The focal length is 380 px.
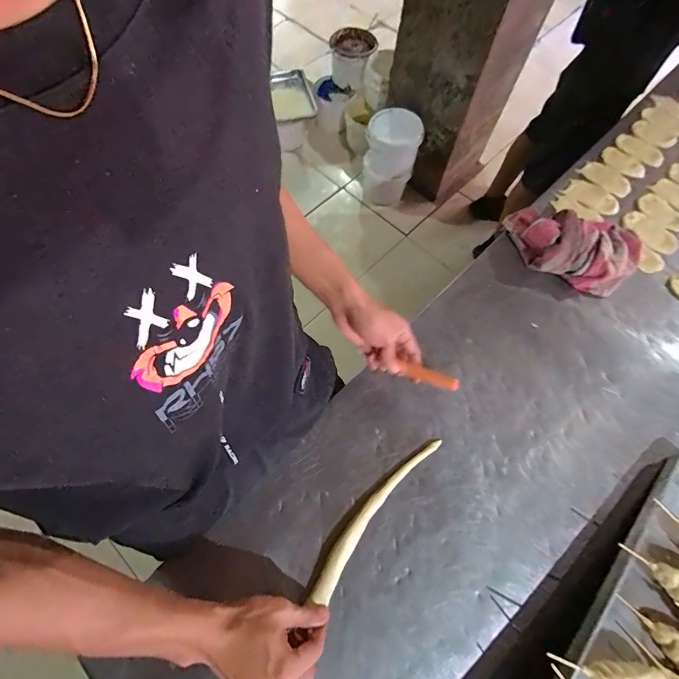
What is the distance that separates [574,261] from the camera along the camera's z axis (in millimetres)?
609

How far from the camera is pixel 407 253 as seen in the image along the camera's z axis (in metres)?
1.757

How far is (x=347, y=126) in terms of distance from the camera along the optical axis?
1928 mm

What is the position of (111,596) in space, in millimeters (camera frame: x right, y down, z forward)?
(-199, 224, 328)

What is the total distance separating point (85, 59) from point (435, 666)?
23.05 inches

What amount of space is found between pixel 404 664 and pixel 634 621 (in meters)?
0.268

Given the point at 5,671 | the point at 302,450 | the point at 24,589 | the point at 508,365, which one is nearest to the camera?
the point at 24,589

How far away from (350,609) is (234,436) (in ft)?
0.909

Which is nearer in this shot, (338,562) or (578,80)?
(338,562)

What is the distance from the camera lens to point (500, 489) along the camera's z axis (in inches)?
19.90

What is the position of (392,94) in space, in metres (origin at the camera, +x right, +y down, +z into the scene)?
(0.232, -1.069, 1.638)

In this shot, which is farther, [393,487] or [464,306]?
[464,306]

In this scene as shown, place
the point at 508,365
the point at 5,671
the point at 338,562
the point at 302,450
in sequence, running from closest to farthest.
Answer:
the point at 338,562, the point at 302,450, the point at 508,365, the point at 5,671

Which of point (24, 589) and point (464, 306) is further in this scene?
point (464, 306)

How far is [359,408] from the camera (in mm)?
535

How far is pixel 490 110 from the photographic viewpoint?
63.20 inches

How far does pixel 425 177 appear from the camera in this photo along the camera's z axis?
72.09 inches

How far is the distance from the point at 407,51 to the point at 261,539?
1.728 m

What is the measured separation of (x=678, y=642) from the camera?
1.344ft

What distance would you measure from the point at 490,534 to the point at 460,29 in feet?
5.001

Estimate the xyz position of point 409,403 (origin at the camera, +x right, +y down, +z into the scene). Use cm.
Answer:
(9.9, 9.1, 53.5)

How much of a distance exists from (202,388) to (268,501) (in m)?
0.297

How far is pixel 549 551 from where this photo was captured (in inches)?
18.83
